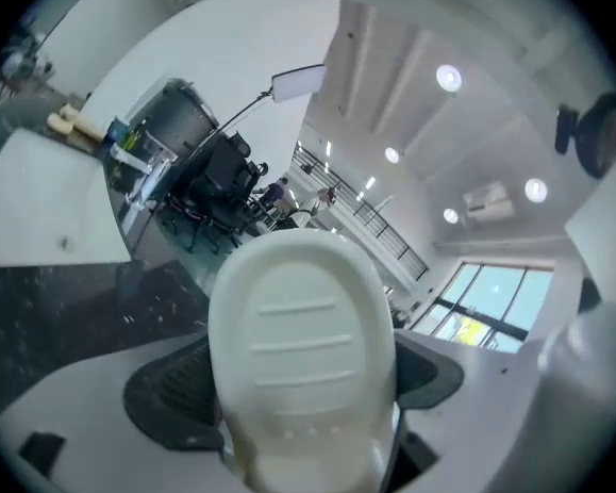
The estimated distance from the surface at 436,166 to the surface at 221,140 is 7.14m.
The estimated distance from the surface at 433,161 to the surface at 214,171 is 7.19m.
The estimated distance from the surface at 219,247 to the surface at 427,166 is 7.61m.
